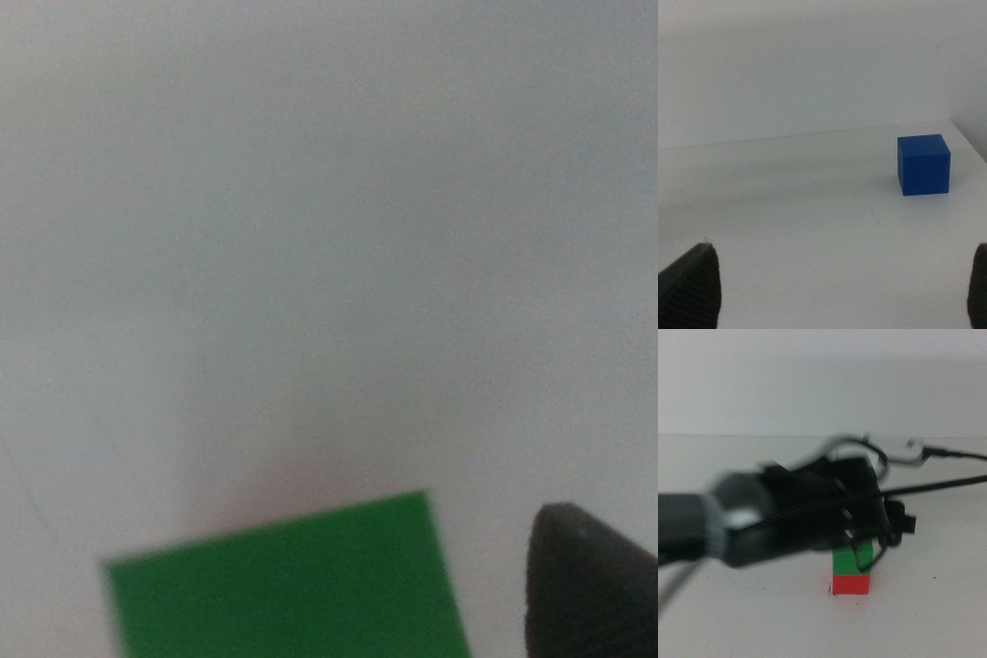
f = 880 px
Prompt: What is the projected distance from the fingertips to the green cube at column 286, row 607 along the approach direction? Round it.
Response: Roughly 0.01 m ahead of the tips.

